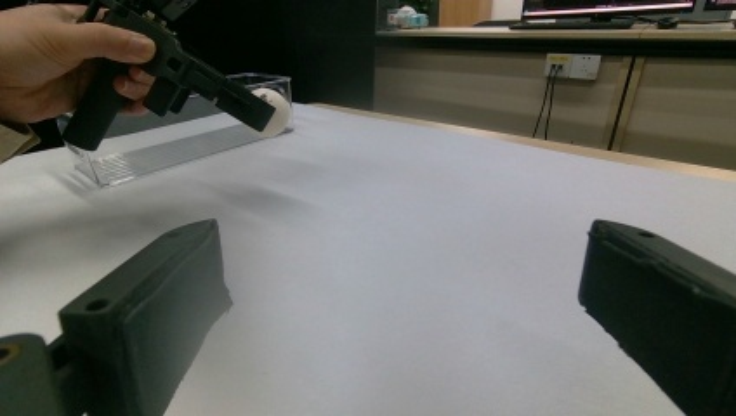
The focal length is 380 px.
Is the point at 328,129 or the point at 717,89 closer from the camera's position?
the point at 328,129

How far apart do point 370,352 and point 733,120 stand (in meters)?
1.491

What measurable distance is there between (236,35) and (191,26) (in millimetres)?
109

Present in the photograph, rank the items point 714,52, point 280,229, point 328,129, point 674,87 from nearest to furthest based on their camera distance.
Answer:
point 280,229, point 328,129, point 714,52, point 674,87

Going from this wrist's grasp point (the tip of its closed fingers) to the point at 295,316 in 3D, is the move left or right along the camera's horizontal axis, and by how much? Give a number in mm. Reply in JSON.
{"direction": "left", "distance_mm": 48}

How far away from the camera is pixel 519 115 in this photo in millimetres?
1512

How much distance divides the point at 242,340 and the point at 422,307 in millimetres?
97

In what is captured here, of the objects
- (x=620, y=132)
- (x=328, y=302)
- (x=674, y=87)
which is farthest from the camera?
(x=620, y=132)

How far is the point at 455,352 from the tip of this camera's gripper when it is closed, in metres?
0.098

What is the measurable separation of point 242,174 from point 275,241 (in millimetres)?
148

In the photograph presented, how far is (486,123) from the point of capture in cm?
161.5

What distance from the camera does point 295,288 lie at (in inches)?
8.92

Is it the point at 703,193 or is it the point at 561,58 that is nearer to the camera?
the point at 703,193

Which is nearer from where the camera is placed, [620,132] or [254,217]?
[254,217]

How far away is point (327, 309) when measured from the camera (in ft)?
0.687

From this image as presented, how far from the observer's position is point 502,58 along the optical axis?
58.06 inches

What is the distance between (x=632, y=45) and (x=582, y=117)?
0.263 metres

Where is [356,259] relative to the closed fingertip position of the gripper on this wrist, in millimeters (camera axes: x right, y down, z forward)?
(-16, 28, 139)

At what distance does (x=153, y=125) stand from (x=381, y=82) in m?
1.634

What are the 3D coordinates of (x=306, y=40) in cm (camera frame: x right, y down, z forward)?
(-17.2, -47.3, 106.5)

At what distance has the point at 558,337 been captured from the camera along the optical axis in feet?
0.612

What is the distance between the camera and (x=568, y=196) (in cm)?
32.3

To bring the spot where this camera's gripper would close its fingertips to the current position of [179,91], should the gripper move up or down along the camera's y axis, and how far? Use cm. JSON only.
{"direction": "up", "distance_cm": 9.6}

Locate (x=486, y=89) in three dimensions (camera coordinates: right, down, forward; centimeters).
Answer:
(49.5, -49.1, 156.0)

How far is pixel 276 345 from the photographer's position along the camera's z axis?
187 mm

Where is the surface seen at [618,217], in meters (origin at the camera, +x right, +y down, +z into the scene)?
(0.193, 0.008, 0.287)

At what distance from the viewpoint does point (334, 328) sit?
0.197 m
